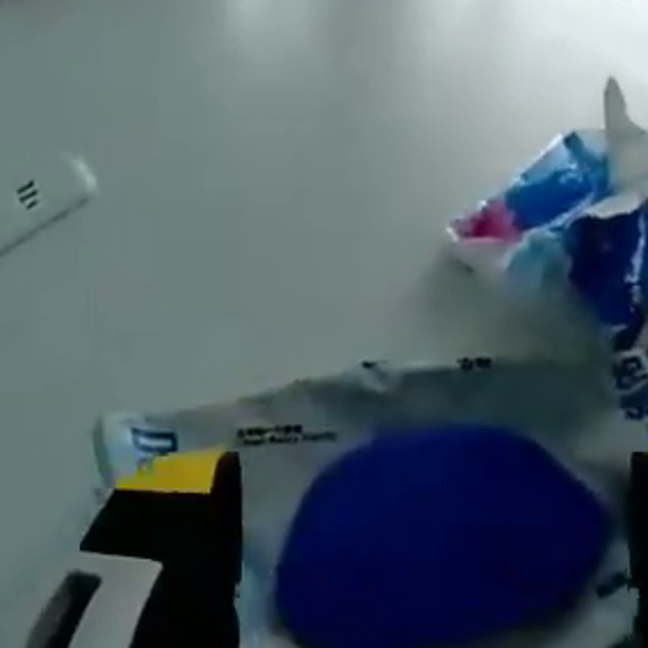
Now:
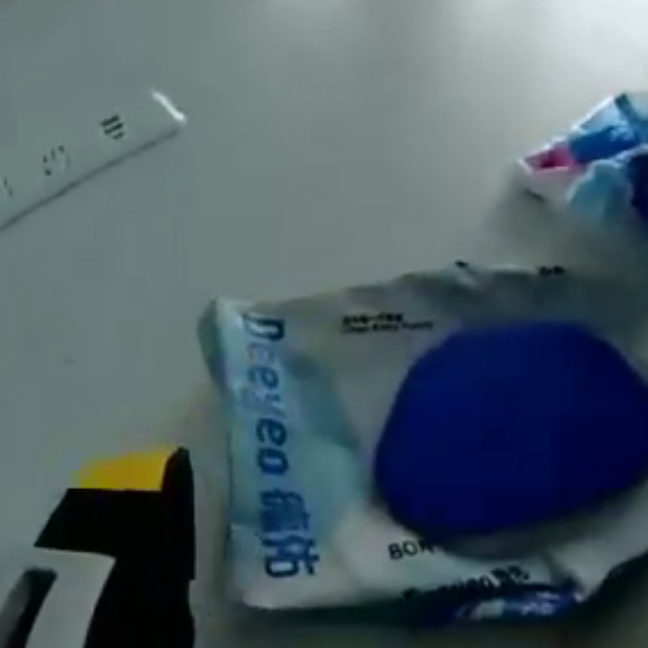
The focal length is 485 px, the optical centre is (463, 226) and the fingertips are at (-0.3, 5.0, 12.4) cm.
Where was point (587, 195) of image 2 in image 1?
[523, 265]
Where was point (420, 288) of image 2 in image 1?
[319, 395]
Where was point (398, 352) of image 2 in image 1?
[298, 466]
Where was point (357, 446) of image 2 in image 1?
[257, 568]
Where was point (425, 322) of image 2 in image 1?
[327, 433]
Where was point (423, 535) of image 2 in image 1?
out of view
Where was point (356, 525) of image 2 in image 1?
out of view
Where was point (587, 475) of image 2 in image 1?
[510, 596]
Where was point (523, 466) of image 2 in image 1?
[436, 589]
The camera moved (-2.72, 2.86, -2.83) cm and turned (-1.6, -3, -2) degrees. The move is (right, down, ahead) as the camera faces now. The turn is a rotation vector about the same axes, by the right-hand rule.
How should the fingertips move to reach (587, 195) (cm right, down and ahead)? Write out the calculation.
Same point in image 1: (523, 265)
Lens distortion: small
With the camera's turn undone = (523, 265) rotated by (1.6, 3, 2) degrees = (548, 254)
Shift in y = 254 − 195 = 59 px
Pixels from centre = 254 − 226 = 28 px
Depth = (focal length × move down − pixels from centre × move ahead) ÷ shift = (485 × 2.86 − 28 × (-2.83)) ÷ 59 = (1387.1 − (-79.24)) ÷ 59 = 1466.34 ÷ 59 = 24.9 cm
Right of the camera ≈ 6.5 cm
Down from the camera ≈ -1.7 cm
From the fingertips = (right, down, depth) − fingertips = (6.5, -1.7, 24.9) − (-0.3, 5.0, 12.4) = (6.8, -6.7, 12.5) cm
Between the fingers? no
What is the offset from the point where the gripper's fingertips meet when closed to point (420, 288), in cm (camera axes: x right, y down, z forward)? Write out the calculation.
Same point in image 1: (319, 395)
Lens distortion: too large to triangulate
Estimated depth ≈ 19.9 cm
Right of the camera = (x − centre x) × depth ÷ focal length = (420 − 463) × 19.9 ÷ 485 = -1.8 cm
Down from the camera = (y − centre y) × depth ÷ focal length = (288 − 226) × 19.9 ÷ 485 = 2.5 cm
From the fingertips = (right, down, depth) − fingertips = (-1.8, 2.5, 19.9) − (-0.3, 5.0, 12.4) = (-1.5, -2.5, 7.5) cm
Between the fingers? no
